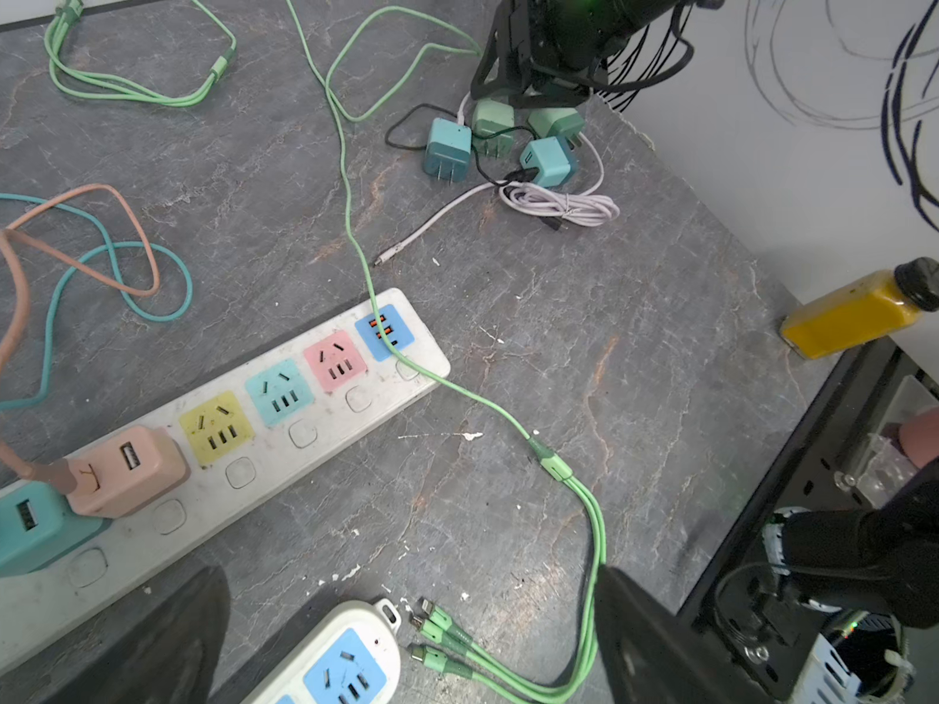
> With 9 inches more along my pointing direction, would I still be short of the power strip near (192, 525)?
nope
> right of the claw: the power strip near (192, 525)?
nope
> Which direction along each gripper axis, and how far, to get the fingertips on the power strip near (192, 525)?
left by 4.8 inches, down by 3.7 inches, forward by 4.0 inches
